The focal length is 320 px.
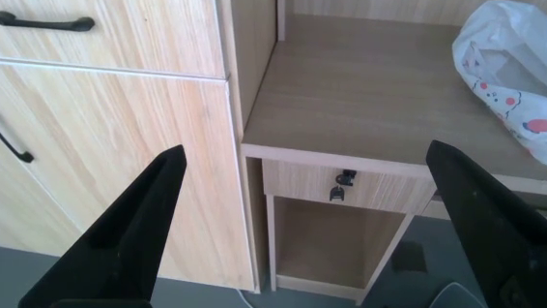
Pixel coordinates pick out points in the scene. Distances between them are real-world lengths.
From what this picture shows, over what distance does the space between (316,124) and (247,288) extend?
0.636 meters

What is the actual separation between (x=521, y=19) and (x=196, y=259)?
0.900 metres

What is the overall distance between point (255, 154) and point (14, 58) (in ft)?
1.217

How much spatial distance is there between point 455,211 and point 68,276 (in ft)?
0.391

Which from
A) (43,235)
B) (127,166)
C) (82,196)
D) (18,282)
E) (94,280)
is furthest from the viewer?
(18,282)

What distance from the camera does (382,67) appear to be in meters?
0.639

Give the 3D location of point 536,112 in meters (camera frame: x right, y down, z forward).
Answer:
(0.374, -0.059, 0.442)

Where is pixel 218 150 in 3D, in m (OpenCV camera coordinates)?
(-0.089, -0.004, 0.516)

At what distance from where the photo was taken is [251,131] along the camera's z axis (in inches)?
20.41

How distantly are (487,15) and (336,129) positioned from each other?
389mm

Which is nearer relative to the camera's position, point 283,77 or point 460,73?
point 460,73

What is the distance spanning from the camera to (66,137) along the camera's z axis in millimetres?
554

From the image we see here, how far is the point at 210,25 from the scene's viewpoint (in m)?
0.367

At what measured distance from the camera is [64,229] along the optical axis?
873 mm

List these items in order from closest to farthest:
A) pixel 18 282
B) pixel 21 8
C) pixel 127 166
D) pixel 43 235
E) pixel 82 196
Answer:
pixel 21 8 < pixel 127 166 < pixel 82 196 < pixel 43 235 < pixel 18 282

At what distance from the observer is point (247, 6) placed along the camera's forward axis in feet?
1.438

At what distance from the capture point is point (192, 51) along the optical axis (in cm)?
39.6

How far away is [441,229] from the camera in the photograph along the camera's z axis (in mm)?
1152

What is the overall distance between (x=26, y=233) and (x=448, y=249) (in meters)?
1.410

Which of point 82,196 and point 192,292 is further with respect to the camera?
point 192,292

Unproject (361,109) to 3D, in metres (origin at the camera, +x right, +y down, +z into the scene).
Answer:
(0.155, -0.076, 0.552)

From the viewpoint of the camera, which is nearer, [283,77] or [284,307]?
[283,77]

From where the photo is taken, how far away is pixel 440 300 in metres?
1.005
